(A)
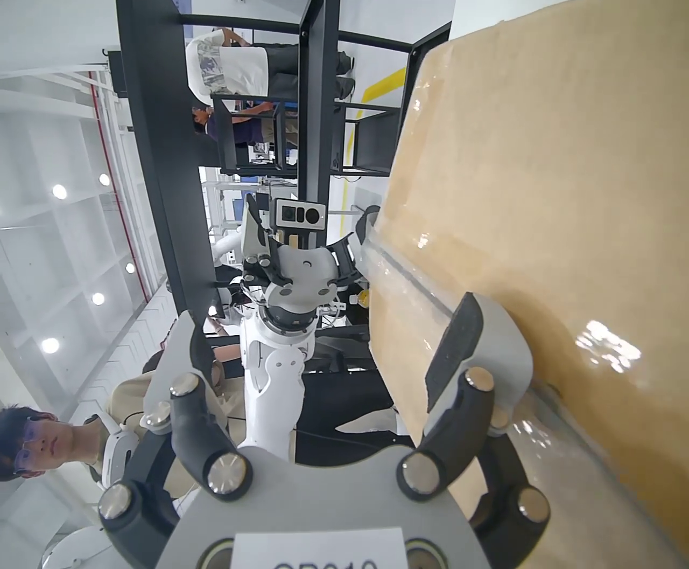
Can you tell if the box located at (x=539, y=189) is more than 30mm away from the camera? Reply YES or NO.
YES
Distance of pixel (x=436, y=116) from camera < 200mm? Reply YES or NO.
YES
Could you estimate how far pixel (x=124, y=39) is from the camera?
375mm
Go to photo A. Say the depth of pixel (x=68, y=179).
3608mm
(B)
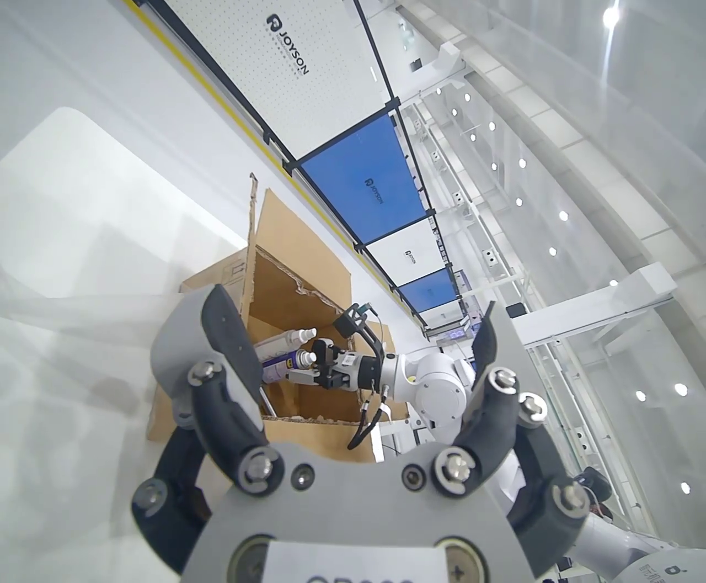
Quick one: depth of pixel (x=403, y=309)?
5054mm
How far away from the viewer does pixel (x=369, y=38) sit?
1803mm
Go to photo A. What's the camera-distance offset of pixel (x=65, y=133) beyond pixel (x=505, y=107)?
3403mm
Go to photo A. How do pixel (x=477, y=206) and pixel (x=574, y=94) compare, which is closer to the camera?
Pixel (x=574, y=94)
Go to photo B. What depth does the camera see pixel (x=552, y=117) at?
4830mm
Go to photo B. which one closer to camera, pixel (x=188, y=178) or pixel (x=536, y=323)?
Pixel (x=188, y=178)
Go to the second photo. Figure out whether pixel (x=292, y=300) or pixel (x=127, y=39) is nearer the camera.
Pixel (x=292, y=300)
